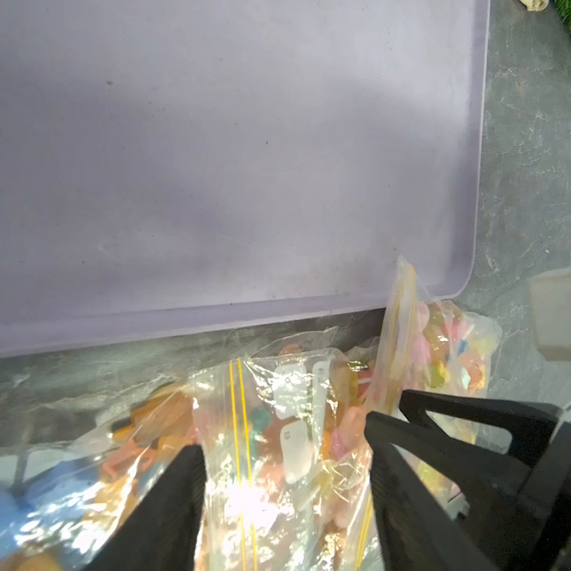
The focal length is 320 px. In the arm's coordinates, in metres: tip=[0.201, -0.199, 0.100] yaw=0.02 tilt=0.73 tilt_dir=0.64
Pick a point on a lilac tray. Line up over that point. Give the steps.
Lilac tray: pixel (101, 171)
Spot straight below the gripper: (200, 392)
Gap right in the picture ~ -0.034 m
Gap up in the picture ~ 0.090 m
Picture right, in the arm's axes = (cos(yaw), sin(yaw)) = (cos(0.02), sin(0.02)) = (1.000, 0.020)
Picture up, in the arm's axes = (-sin(yaw), cos(yaw)) = (-0.020, 1.000)
Move = gap right * picture right + gap up * picture up = -0.034 * (1.000, 0.020) + 0.090 * (-0.020, 1.000) = (-0.036, 0.089) m
Target = tip + move = (0.201, -0.199) + (-0.036, 0.089) = (0.165, -0.110) m
Distance to move = sqrt((-0.036)**2 + 0.089**2) = 0.096 m
Lined up before the move (within 0.02 m)? 0.096 >= 0.02, so no
